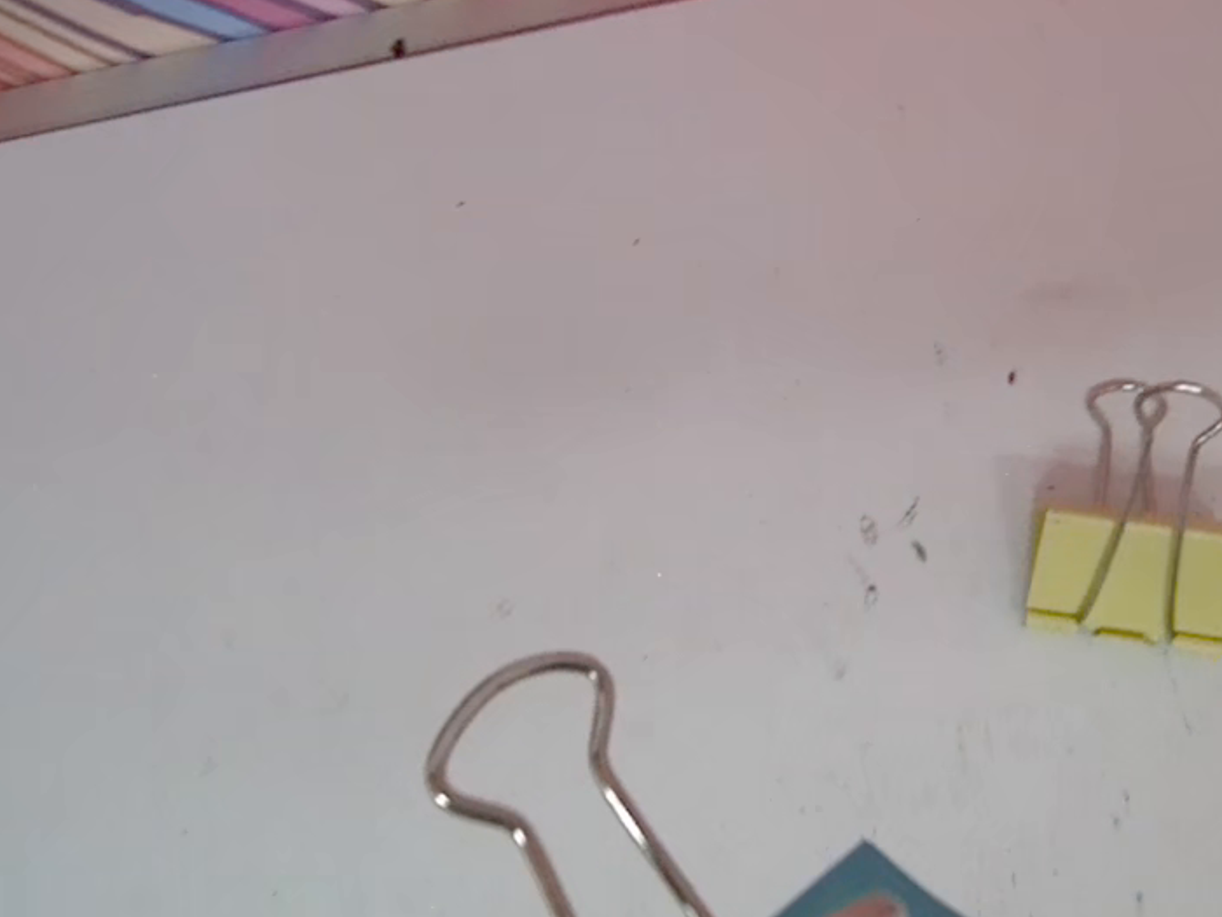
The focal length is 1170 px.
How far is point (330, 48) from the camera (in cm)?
40.0
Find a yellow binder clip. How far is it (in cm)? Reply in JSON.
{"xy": [1130, 575], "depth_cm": 29.9}
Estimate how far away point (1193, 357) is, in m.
0.33
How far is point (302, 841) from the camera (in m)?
0.31
